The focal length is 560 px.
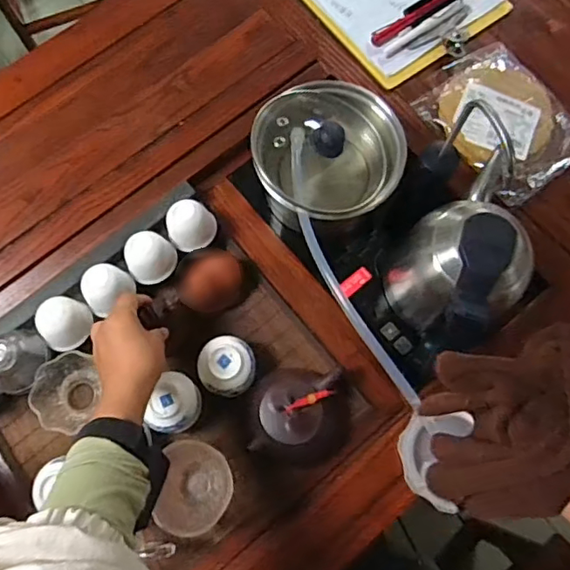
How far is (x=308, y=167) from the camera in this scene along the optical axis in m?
0.713

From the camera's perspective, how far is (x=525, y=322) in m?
0.678

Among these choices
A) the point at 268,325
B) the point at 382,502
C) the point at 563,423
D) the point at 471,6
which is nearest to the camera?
the point at 563,423

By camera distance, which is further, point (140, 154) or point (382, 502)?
point (140, 154)

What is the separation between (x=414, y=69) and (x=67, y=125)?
487mm

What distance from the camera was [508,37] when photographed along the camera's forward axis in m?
0.815

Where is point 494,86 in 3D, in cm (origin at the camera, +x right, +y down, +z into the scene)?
(27.9, -26.6, 74.7)

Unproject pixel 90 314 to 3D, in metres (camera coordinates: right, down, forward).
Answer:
(-0.233, 0.035, 0.658)

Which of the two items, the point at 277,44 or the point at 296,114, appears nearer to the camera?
the point at 296,114

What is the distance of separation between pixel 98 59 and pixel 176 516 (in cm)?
62.3

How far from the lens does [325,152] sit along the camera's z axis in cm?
62.8

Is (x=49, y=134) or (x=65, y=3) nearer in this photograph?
(x=49, y=134)

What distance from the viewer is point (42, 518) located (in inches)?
14.64

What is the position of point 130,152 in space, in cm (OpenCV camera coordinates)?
(-20.8, -17.9, 72.9)

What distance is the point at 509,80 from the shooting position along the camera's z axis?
74.7 centimetres

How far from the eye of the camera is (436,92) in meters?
0.743

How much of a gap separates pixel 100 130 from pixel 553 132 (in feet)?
1.985

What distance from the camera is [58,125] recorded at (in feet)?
2.427

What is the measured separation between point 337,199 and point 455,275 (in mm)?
207

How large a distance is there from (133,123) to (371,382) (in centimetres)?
46.0

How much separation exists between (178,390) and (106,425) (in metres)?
0.170

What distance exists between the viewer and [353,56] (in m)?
0.767

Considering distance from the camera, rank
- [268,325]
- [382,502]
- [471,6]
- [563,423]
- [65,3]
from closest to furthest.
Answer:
[563,423]
[382,502]
[268,325]
[471,6]
[65,3]
